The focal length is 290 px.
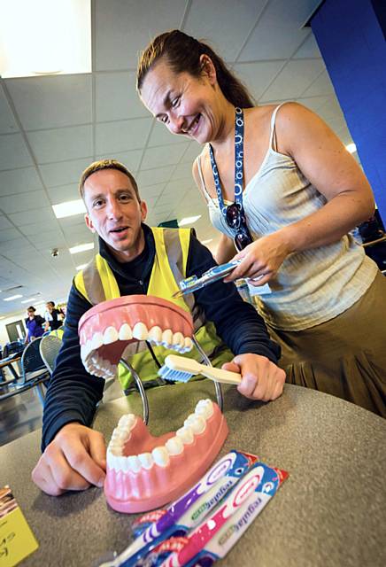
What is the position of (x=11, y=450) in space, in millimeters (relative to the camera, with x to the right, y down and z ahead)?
(-453, 417, 734)

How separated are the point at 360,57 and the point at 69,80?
7.40 ft

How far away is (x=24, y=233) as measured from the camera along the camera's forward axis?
5016mm

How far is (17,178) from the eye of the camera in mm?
3357

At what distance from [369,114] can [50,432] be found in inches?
115

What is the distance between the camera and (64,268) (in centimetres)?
860

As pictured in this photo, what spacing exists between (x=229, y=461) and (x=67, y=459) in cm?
28

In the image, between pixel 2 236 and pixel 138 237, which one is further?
pixel 2 236

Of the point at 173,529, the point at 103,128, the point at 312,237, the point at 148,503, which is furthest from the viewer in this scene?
the point at 103,128

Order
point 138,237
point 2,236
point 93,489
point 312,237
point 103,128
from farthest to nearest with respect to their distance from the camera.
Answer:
point 2,236 → point 103,128 → point 138,237 → point 312,237 → point 93,489

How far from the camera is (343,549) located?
261 mm

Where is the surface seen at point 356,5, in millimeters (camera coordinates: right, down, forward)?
(1193, -2027, 2145)

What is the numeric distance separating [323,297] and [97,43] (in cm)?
238

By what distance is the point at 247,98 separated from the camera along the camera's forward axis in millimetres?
1048

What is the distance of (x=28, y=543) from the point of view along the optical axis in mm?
398

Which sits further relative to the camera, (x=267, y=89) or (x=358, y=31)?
(x=267, y=89)

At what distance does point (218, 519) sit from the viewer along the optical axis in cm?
31

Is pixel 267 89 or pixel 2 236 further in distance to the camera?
pixel 2 236

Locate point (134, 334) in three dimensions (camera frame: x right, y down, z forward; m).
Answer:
(-0.09, 0.08, 0.45)

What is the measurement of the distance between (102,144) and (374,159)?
272 cm

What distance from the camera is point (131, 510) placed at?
1.29 ft

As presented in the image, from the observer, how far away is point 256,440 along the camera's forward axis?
0.45 meters

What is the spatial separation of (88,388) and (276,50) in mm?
3326
